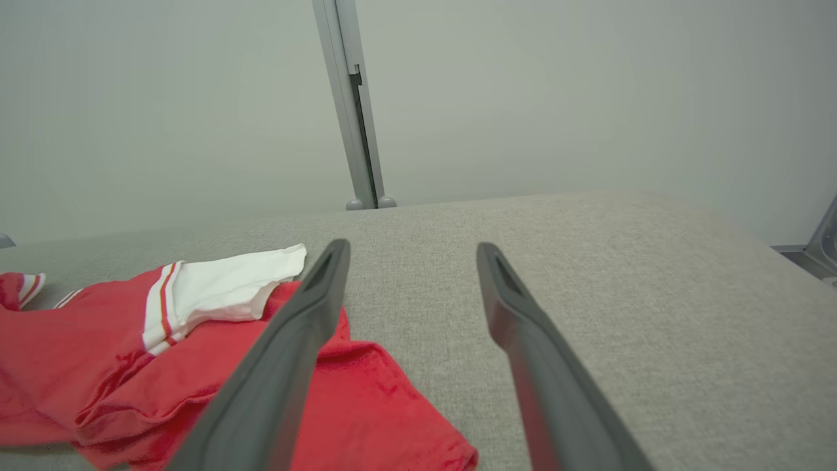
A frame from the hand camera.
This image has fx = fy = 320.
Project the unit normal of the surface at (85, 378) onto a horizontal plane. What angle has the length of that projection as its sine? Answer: ~16°
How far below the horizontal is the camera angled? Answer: ~31°
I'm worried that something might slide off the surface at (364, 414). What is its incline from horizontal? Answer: ~16°
